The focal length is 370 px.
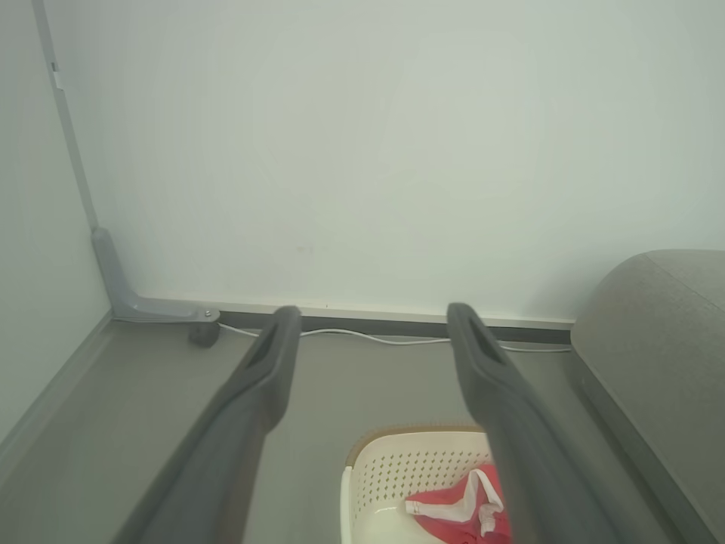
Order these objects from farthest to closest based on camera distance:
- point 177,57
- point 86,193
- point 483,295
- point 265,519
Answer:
point 483,295
point 86,193
point 177,57
point 265,519

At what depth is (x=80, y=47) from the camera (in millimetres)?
577

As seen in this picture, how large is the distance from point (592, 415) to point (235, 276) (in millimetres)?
803

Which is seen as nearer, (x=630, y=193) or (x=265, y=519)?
(x=265, y=519)

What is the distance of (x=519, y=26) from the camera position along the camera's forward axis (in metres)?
0.571

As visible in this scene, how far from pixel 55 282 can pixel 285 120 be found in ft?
1.527

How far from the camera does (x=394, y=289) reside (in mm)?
835

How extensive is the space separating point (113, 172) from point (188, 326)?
0.347m

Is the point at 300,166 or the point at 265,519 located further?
the point at 300,166

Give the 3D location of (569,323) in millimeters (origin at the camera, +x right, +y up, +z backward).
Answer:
(521, -128, -888)

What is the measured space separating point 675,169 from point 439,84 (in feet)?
1.687

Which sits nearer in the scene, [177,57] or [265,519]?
[265,519]

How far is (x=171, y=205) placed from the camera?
0.718 meters

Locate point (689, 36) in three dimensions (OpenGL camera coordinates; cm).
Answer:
(54.7, 39.7, -57.1)

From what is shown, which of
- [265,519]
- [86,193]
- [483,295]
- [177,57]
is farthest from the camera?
[483,295]

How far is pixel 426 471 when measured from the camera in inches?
20.34

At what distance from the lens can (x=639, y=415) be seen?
0.548m

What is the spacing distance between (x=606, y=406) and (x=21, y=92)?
1061mm

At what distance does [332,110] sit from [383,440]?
0.527 metres

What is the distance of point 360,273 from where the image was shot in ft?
2.662

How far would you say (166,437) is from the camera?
608mm

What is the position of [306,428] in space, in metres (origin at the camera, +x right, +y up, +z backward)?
(-0.098, -0.277, -0.646)

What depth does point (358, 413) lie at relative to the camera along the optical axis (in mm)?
683
